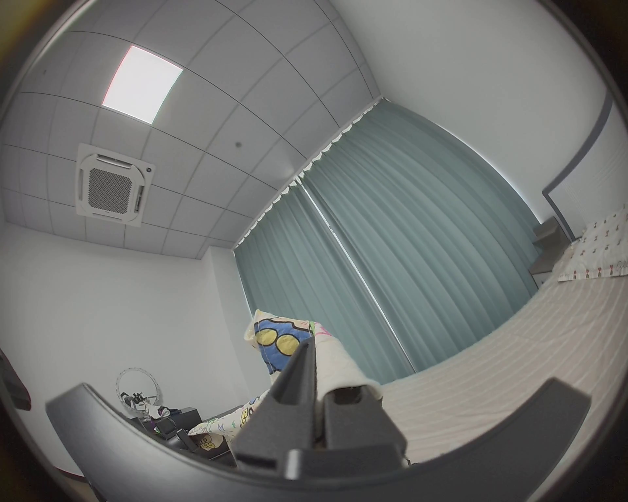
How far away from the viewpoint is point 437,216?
4.028 feet

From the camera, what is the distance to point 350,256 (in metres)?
1.641

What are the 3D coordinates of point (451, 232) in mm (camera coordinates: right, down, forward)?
(1137, -156, 1149)

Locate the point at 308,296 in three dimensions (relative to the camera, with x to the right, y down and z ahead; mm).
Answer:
(-63, 495, 1849)

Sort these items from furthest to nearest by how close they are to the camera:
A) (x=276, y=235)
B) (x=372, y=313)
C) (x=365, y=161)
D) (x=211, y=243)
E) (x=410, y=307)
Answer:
(x=211, y=243), (x=276, y=235), (x=365, y=161), (x=372, y=313), (x=410, y=307)

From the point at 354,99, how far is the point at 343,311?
2.436 meters

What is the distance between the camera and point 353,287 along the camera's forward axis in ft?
5.161

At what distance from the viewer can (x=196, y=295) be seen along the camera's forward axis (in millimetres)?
2218

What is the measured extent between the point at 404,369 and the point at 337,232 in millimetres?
1457

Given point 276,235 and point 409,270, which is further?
point 276,235

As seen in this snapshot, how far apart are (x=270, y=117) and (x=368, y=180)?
4.025 ft

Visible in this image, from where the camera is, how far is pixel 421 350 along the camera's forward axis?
3.708 ft

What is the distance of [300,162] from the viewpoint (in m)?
2.107

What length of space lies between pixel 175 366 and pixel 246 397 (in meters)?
0.931

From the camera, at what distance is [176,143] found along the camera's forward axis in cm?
117.1

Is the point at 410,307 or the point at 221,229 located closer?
the point at 410,307

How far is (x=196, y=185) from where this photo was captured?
1.656 metres

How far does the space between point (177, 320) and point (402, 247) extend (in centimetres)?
279.2

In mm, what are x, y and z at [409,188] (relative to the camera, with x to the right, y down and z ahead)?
(894, -594, 1393)

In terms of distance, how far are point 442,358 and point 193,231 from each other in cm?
323.8

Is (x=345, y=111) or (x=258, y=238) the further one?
(x=258, y=238)

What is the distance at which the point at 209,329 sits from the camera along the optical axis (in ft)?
6.705

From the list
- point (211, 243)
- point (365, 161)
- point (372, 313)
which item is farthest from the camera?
point (211, 243)
